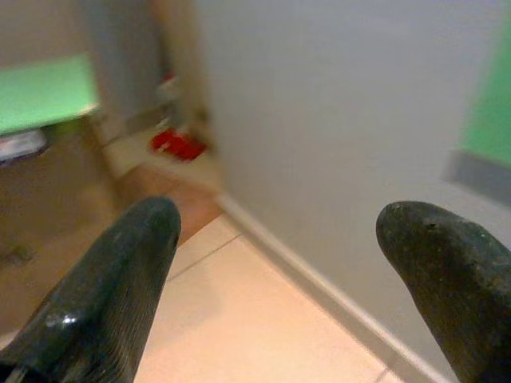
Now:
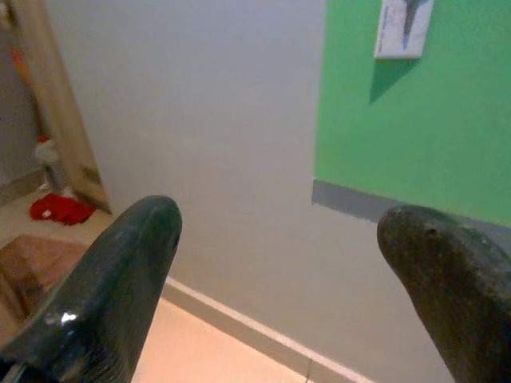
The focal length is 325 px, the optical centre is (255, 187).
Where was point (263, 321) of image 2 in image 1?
[351, 296]
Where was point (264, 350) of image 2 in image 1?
[346, 325]
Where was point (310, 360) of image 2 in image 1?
[396, 352]
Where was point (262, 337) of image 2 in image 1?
[346, 311]
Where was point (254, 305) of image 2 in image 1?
[344, 277]
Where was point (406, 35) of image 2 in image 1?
out of view
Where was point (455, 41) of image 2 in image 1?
out of view
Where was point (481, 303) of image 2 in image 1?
on the gripper
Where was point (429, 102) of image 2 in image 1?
out of view
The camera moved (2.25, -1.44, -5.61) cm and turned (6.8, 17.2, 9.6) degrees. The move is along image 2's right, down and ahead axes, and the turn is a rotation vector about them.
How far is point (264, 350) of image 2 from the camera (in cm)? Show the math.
In image 1: (346, 325)
Lens distortion: small
With the camera's turn undone = (346, 325) rotated by (-6.8, -17.2, -9.6) degrees = (274, 356)
Shift in x = 274 - 264 = 10 px
Pixels from centre = 274 - 255 = 19 px
Depth = (focal length · move right - pixels from centre · move ahead) / shift = (325 · 2.25 - 19 · (-5.61)) / 10 = (731.25 - (-106.59)) / 10 = 837.84 / 10 = 83.8 cm
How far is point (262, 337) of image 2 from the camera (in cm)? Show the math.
In image 1: (346, 311)
Lens distortion: small
With the camera's turn undone = (346, 311) rotated by (-6.8, -17.2, -9.6) degrees = (271, 341)
Shift in x = 271 - 262 = 9 px, too small to triangulate
Estimated depth ≈ 80.4 cm
